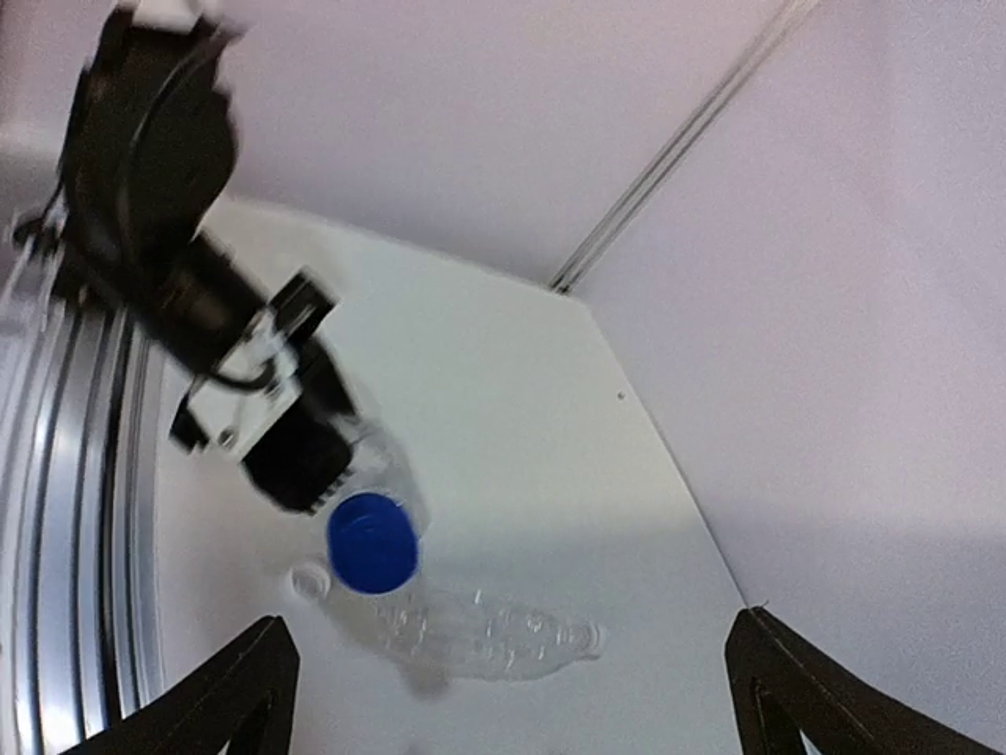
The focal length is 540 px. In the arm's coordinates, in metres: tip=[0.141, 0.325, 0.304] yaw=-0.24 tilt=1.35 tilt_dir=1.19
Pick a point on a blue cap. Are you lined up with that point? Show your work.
Blue cap: at (371, 535)
Spot straight below the gripper: below the picture
Error right in the picture: about -0.016 m
Error up in the picture: about 0.054 m
Picture right, in the arm's axes = (cos(yaw), sin(yaw)) = (cos(-0.24), sin(-0.24)) = (0.971, -0.238)
Picture up, in the arm's axes = (-sin(yaw), cos(yaw)) = (0.238, 0.971)
Move = error right * picture right + error up * picture up = -0.016 * (0.971, -0.238) + 0.054 * (0.238, 0.971) = (-0.003, 0.056) m
Goal = tip + move = (0.141, 0.325) + (-0.003, 0.056) = (0.138, 0.381) m
Distance to move = sqrt((-0.003)^2 + 0.056^2) = 0.056 m
Lined up (within 0.02 m)? 0.056 >= 0.02, so no
